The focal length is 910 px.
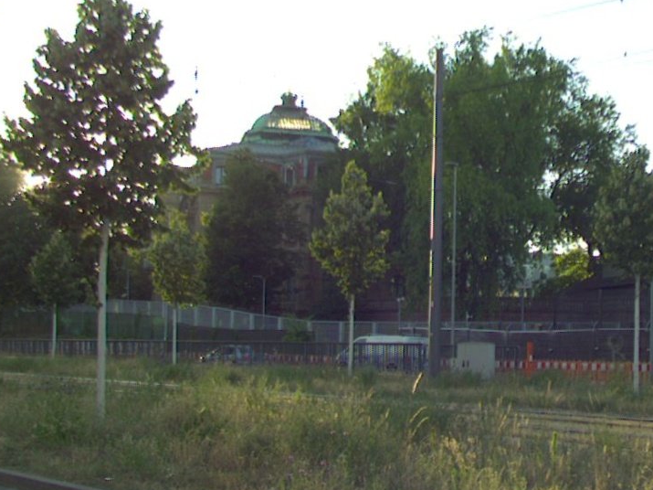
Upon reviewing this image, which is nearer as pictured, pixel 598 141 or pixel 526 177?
pixel 526 177

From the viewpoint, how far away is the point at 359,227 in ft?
92.2

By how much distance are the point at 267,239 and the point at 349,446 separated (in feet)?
211

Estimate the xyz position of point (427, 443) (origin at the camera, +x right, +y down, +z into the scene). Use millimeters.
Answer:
(1241, 2342, 10824)

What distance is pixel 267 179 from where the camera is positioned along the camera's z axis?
80440 mm

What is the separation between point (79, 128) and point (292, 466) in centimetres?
612

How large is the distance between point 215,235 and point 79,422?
64626mm

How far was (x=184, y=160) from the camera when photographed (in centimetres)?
1322

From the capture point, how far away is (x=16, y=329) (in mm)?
81679

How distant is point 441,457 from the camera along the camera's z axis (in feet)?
29.5

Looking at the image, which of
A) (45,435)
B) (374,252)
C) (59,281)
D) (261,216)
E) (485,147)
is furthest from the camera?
(261,216)

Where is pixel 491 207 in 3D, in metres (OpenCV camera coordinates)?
(10.36, -2.27, 56.24)

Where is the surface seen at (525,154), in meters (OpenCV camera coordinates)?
(13.10, -5.69, 59.18)

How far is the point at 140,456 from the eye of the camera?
9.47 meters

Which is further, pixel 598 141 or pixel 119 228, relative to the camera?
pixel 598 141

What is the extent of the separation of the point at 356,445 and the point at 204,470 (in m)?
1.67

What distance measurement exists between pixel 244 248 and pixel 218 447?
64.4 meters

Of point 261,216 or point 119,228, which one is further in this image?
point 261,216

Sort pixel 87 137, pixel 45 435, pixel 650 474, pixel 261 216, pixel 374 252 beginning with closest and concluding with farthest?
pixel 650 474
pixel 45 435
pixel 87 137
pixel 374 252
pixel 261 216

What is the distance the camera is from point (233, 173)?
75.0 metres

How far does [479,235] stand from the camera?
184ft

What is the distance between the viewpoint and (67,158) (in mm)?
12025

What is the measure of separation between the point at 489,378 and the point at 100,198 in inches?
652
